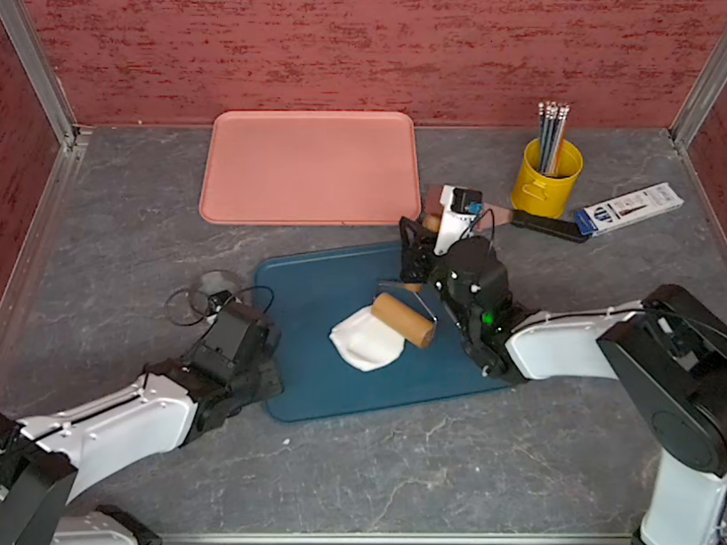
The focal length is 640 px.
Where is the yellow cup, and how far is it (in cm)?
(537, 194), 104.2 cm
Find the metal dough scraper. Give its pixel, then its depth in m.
(571, 228), 1.079 m
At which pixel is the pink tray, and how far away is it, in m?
(260, 166), 1.179 m
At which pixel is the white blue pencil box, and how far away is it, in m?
(606, 215), 1.096 m
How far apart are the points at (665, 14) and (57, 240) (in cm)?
108.7
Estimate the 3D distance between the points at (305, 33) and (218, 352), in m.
0.598
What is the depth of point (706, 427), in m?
0.487
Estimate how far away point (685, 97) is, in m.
1.212
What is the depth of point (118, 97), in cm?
121.2
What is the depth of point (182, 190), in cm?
114.1
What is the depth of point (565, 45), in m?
1.121
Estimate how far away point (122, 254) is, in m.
1.057
